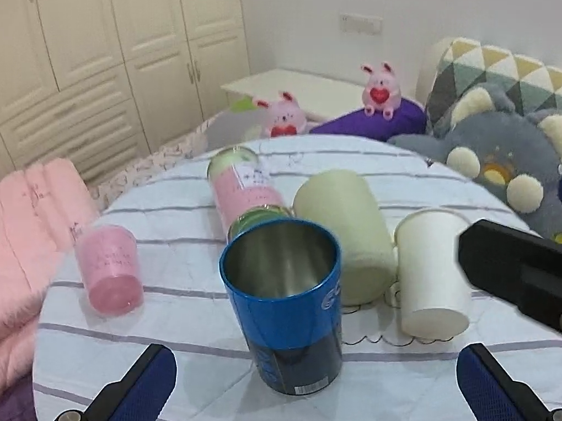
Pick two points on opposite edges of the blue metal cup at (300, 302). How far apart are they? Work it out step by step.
Real size ~ 5.9 cm
Endpoints: (230, 302), (340, 302)
Size in the image = 340 - 230 = 110 px
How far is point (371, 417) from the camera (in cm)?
21.2
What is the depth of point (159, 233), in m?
0.37
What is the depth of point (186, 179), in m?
0.45
